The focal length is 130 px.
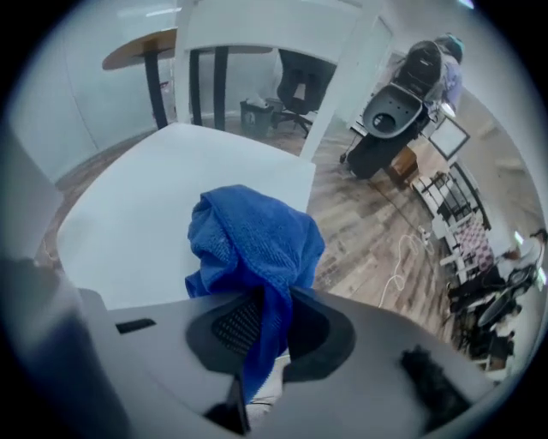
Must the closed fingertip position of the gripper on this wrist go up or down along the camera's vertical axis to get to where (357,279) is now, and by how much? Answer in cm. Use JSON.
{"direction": "down", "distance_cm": 27.7}

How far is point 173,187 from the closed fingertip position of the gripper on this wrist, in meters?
0.18

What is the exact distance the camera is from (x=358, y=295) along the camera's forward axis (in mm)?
566

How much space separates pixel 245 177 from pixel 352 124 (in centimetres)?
349.4

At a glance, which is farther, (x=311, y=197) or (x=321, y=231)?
(x=311, y=197)

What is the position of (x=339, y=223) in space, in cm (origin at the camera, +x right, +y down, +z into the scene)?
(40.9, 2.2, 78.2)

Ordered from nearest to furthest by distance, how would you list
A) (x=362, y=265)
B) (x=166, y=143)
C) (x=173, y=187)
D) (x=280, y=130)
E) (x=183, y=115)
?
(x=173, y=187)
(x=166, y=143)
(x=183, y=115)
(x=362, y=265)
(x=280, y=130)

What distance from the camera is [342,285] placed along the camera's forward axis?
0.58 metres

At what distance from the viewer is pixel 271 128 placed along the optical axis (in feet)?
4.24

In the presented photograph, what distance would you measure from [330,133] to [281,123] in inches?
32.56

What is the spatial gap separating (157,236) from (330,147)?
67.98 inches

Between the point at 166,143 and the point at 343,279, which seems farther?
the point at 343,279

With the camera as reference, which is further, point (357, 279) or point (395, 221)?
point (395, 221)

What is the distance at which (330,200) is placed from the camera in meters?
0.87

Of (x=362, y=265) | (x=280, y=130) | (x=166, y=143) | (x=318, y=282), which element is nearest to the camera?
(x=166, y=143)

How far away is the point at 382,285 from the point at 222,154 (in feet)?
3.34

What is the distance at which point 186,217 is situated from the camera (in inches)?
5.63

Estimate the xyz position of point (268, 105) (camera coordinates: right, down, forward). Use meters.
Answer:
(-0.067, -1.004, 0.907)

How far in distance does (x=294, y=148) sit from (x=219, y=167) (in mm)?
1144

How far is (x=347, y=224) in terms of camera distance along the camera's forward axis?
79.5 cm

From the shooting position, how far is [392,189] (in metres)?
1.32

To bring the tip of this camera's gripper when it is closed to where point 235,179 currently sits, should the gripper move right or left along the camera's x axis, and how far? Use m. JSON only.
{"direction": "left", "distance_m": 0.055}

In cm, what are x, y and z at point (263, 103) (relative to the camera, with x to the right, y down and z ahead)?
(-11.2, -101.8, 89.8)

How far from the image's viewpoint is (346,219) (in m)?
0.81

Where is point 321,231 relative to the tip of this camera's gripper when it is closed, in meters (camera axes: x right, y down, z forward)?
(0.268, 0.016, 0.609)

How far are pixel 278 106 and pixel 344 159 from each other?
3.213 feet

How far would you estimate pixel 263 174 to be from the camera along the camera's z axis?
0.21 m
